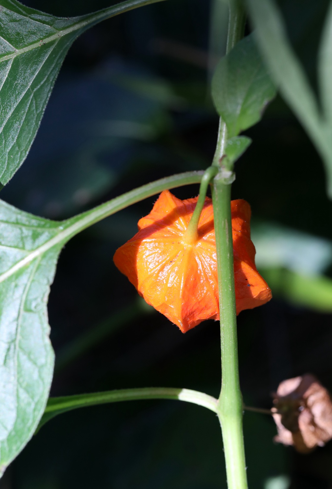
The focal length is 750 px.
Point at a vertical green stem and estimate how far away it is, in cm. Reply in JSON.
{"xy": [200, 204], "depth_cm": 20.0}
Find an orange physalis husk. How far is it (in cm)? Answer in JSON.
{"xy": [189, 262], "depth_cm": 22.0}
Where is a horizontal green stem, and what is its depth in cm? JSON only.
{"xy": [124, 396], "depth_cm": 22.4}
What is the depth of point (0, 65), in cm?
22.1
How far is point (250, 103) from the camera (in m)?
0.194
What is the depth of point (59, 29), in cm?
22.4
